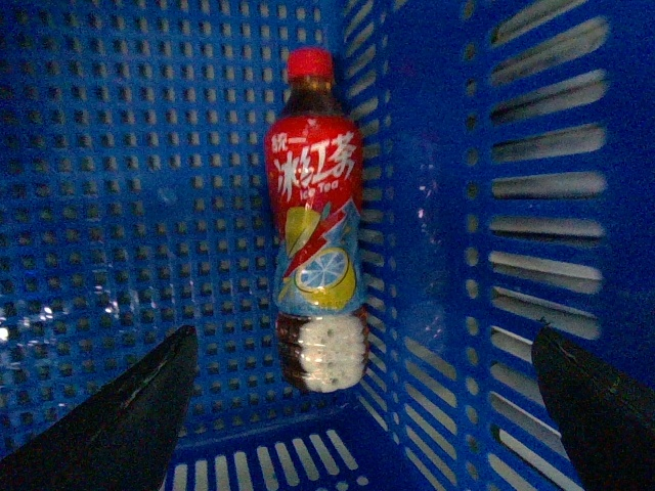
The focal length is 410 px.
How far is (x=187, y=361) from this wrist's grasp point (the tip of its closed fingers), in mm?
41

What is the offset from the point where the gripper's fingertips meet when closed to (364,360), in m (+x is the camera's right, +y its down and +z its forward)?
(0.018, 0.053, 0.180)

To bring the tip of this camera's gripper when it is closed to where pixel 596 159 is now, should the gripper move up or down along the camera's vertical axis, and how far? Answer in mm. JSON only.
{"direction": "up", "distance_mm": 51}

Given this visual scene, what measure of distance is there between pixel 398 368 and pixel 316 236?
0.325ft

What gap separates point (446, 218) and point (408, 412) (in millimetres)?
129

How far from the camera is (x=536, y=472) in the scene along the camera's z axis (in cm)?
16.3

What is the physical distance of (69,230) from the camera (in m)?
0.264

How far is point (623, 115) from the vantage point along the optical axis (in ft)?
0.380

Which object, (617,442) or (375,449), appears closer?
(617,442)

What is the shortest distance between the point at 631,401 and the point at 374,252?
0.201 meters

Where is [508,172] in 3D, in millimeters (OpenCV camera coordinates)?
(71, -31, 160)

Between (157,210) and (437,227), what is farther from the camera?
(157,210)

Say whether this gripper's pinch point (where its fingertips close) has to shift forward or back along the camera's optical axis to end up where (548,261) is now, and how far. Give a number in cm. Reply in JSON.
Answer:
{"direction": "forward", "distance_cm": 4.7}

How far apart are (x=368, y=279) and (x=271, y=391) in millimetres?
120

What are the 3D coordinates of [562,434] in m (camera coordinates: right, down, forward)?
(0.052, 0.041, 0.089)

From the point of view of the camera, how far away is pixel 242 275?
0.985ft

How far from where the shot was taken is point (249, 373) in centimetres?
31.0

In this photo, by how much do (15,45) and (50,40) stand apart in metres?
0.019

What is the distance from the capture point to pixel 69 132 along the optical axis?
257mm

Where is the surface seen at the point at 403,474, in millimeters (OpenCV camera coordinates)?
(48, 142, 257)

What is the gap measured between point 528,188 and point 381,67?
13.3cm

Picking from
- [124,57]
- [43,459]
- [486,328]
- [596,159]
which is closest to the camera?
[43,459]

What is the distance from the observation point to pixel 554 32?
13.3 centimetres

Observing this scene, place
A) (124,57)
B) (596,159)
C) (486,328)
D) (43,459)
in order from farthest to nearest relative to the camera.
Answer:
(124,57), (486,328), (596,159), (43,459)

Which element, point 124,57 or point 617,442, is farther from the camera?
point 124,57

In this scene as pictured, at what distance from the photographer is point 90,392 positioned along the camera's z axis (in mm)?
278

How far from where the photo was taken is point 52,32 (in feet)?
0.818
